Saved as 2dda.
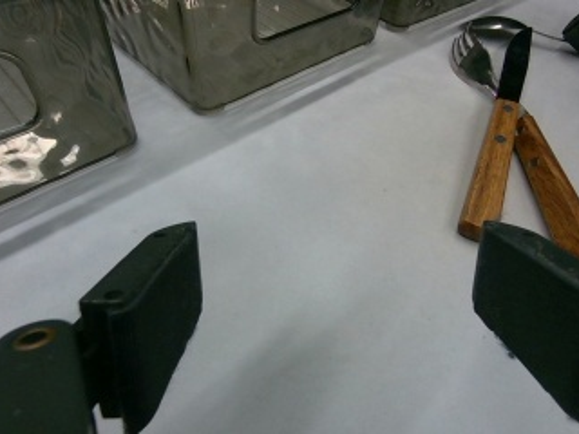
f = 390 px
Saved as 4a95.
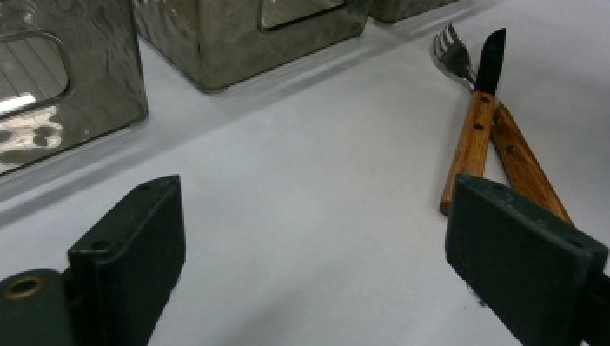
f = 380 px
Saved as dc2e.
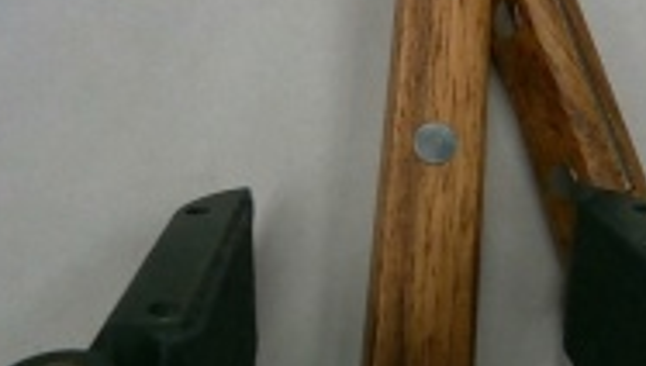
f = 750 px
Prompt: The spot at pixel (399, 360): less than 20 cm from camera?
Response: yes

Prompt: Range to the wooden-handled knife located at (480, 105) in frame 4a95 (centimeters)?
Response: 23.0 cm

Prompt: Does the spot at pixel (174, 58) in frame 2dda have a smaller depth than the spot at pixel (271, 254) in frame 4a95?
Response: no

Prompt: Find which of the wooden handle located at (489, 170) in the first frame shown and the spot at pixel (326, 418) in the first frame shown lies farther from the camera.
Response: the wooden handle located at (489, 170) in the first frame shown

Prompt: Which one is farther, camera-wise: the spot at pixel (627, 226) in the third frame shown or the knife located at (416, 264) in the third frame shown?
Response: the knife located at (416, 264) in the third frame shown

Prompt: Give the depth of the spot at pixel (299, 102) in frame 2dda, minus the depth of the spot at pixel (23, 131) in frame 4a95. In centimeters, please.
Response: 7.8 cm

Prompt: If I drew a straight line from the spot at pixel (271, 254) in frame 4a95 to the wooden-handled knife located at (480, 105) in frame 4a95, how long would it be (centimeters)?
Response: 15.7 cm

